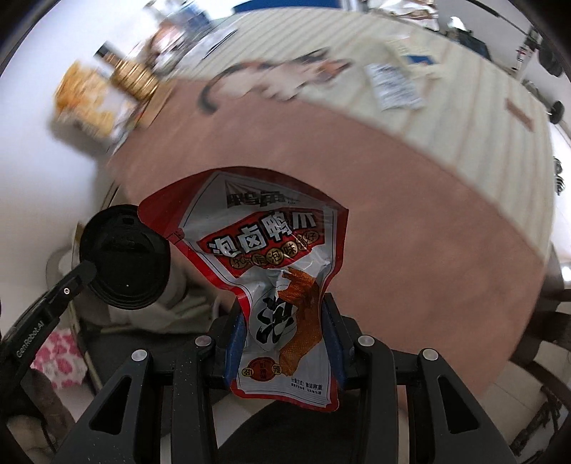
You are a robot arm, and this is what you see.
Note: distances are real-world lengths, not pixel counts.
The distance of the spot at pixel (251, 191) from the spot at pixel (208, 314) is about 100.5 cm.
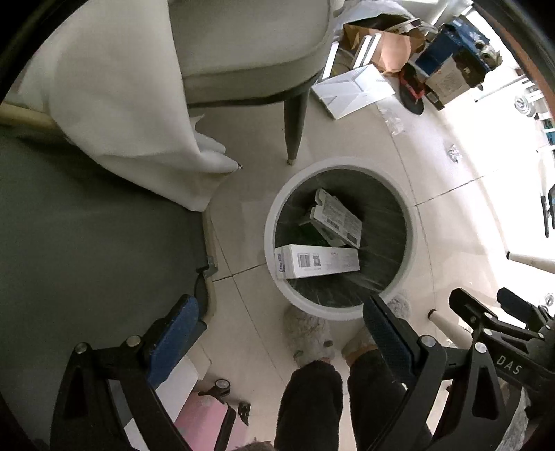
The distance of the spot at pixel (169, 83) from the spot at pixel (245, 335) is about 62.5 cm.
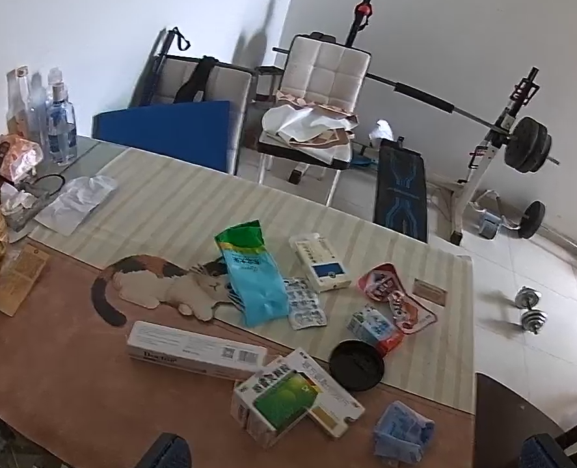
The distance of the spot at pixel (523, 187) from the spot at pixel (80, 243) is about 257.3 cm.
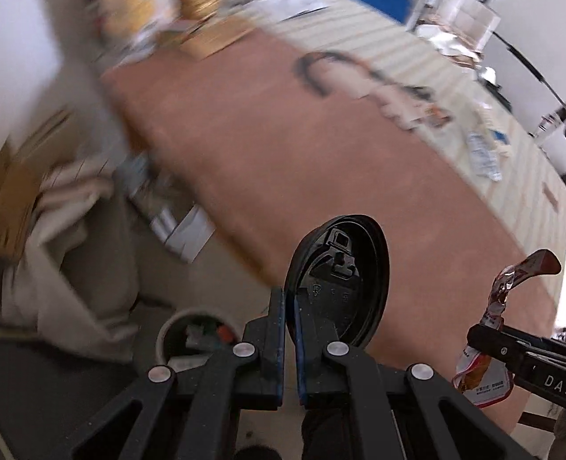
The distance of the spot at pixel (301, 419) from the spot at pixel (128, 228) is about 79.5 cm.
